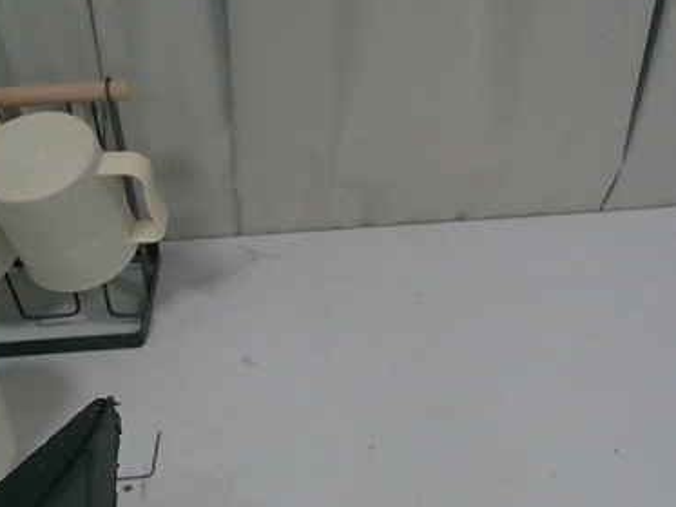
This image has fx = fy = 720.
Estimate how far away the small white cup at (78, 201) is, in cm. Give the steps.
Physical span ≈ 11.7 cm
Endpoints: (27, 116), (120, 270)
Span in the image = √((120 − 27)² + (270 − 116)²) = 180 px
Depth = focal length × physical span ÷ span in the image = 720 × 11.7 ÷ 180 = 46.8 cm
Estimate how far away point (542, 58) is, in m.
0.574
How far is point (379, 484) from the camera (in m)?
0.418
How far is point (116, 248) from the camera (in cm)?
48.7
